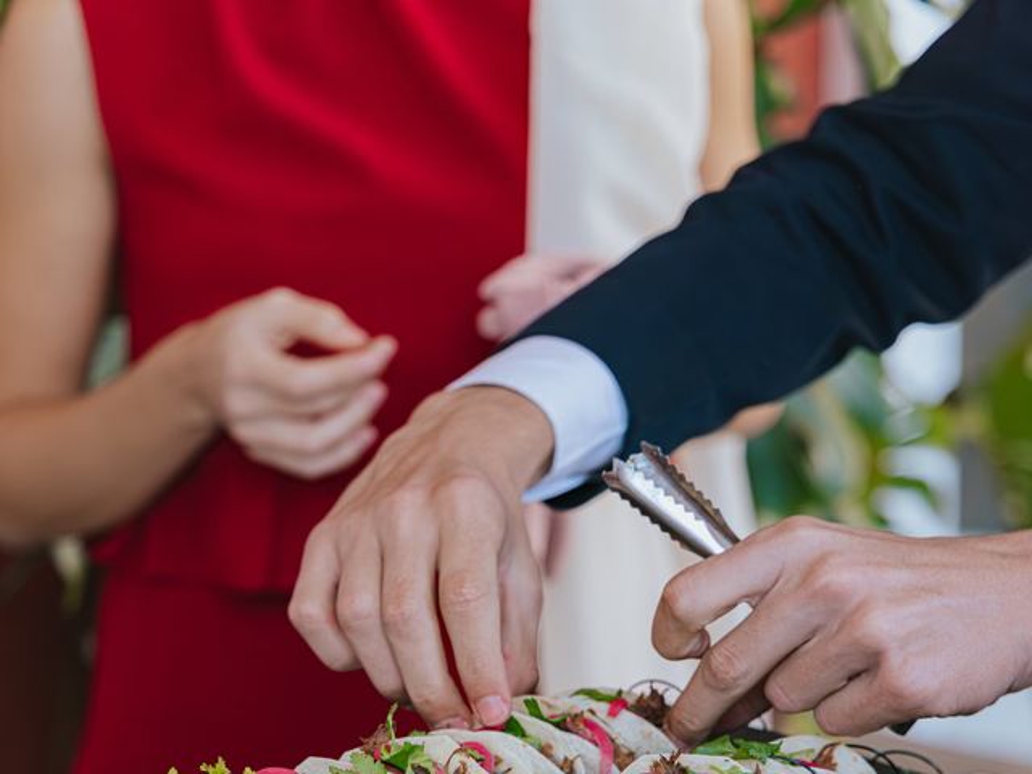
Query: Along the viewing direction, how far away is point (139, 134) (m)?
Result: 1.42
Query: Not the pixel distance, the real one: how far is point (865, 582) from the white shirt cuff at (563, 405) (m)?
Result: 0.24
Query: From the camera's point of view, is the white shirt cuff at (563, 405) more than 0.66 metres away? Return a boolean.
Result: true
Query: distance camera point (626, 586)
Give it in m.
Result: 1.45
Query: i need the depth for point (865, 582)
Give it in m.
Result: 0.94
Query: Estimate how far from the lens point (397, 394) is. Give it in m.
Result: 1.43
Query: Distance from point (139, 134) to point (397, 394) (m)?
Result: 0.19
